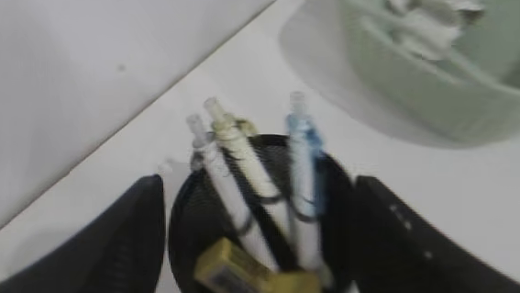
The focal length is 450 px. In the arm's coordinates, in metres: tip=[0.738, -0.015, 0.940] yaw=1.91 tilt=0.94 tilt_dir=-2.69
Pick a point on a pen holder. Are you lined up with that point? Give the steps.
Pen holder: pixel (200, 219)
Where the gripper would land if lowered vertically: (281, 269)
Offset right in the image: about -0.034 m
Offset up in the image: about 0.019 m
Image right, in the arm's axes = (cos(yaw), sin(yaw)) = (cos(1.91), sin(1.91)) = (-0.333, 0.943)
Image up, in the arm's axes = (-sin(yaw), cos(yaw)) = (-0.943, -0.333)
Move = offset right * image right + offset up * image up = -0.034 * (-0.333, 0.943) + 0.019 * (-0.943, -0.333) = (-0.007, -0.038) m
New position = tip + move = (0.738, -0.015) + (-0.007, -0.038) = (0.731, -0.053) m
Distance to move = sqrt((-0.007)^2 + (-0.038)^2) = 0.039 m
Lined up (within 0.02 m)? 0.039 >= 0.02, so no
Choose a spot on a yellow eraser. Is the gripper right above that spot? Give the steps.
Yellow eraser: pixel (226, 269)
Where the gripper would land if lowered vertically: (281, 269)
Offset right in the image: about -0.021 m
Offset up in the image: about -0.002 m
Image right, in the arm's axes = (cos(yaw), sin(yaw)) = (cos(1.91), sin(1.91)) = (-0.333, 0.943)
Image up, in the arm's axes = (-sin(yaw), cos(yaw)) = (-0.943, -0.333)
Move = offset right * image right + offset up * image up = -0.021 * (-0.333, 0.943) + (-0.002) * (-0.943, -0.333) = (0.009, -0.019) m
New position = tip + move = (0.738, -0.015) + (0.009, -0.019) = (0.747, -0.034) m
Distance to move = sqrt(0.009^2 + (-0.019)^2) = 0.021 m
Lined up (within 0.02 m)? 0.021 >= 0.02, so no
